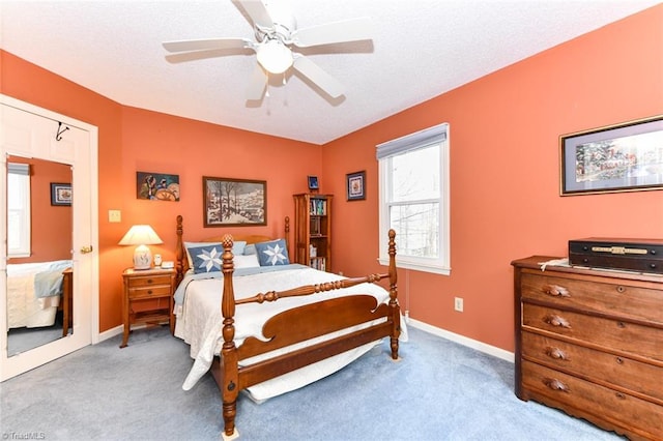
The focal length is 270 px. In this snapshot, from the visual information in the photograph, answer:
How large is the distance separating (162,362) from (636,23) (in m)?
4.40

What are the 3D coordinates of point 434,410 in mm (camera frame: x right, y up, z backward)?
(682, -1257, -1812)

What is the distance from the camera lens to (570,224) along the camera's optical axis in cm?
208

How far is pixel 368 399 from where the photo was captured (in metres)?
1.93

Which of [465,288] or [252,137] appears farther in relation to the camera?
[252,137]

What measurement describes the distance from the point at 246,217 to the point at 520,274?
3331mm

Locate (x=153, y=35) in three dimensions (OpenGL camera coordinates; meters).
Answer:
(-1.29, 1.34, -1.99)

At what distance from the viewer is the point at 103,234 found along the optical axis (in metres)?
2.95

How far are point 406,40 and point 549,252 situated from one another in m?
1.99

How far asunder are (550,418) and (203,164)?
4176 mm

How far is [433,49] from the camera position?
2.16 m

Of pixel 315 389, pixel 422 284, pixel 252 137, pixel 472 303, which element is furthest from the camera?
pixel 252 137

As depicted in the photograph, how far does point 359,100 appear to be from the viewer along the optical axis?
10.1ft

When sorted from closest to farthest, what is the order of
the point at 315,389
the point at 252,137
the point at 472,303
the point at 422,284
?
the point at 315,389
the point at 472,303
the point at 422,284
the point at 252,137

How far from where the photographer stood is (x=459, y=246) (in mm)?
2793

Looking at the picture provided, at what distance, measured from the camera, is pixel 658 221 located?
1737 millimetres

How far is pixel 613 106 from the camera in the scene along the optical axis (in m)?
1.89

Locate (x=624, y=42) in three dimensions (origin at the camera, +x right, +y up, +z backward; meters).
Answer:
(1.98, 1.20, -1.86)

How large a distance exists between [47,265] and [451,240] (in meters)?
3.84

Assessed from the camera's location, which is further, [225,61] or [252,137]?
[252,137]

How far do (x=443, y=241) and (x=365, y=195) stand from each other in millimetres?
1348

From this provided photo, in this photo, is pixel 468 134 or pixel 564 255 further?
pixel 468 134

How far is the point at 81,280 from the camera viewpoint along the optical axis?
9.00ft
